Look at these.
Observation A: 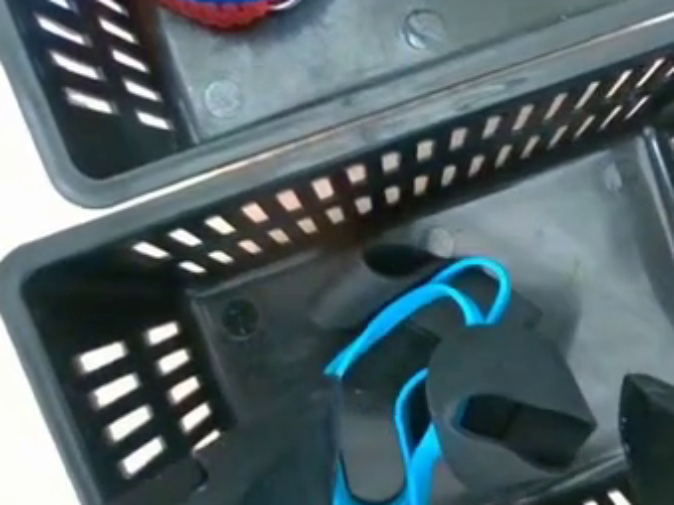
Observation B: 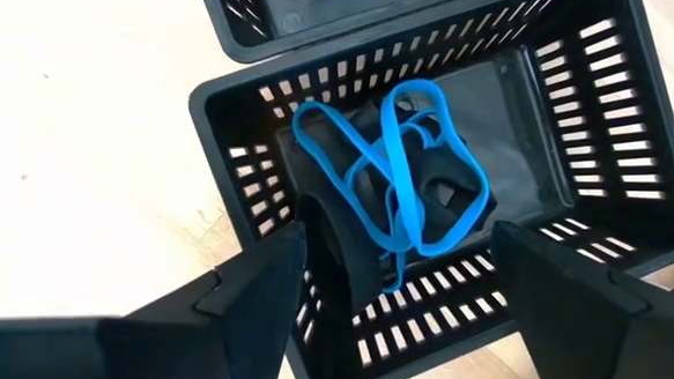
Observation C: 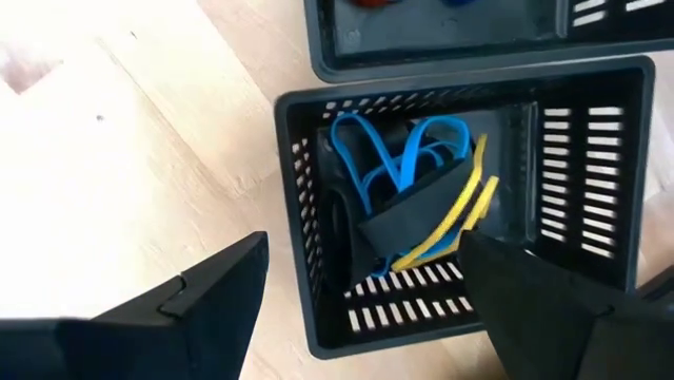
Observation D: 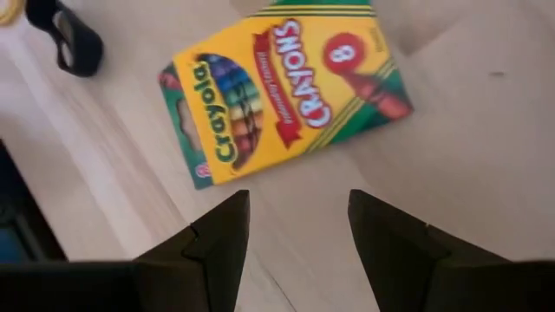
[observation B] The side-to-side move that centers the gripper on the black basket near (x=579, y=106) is 82 mm to the right.
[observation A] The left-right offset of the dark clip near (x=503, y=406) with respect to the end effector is 6 mm to the right.
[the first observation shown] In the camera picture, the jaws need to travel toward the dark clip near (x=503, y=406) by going down.
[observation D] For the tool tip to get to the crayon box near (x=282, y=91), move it 8 mm to the left, 38 mm up and 35 mm forward.
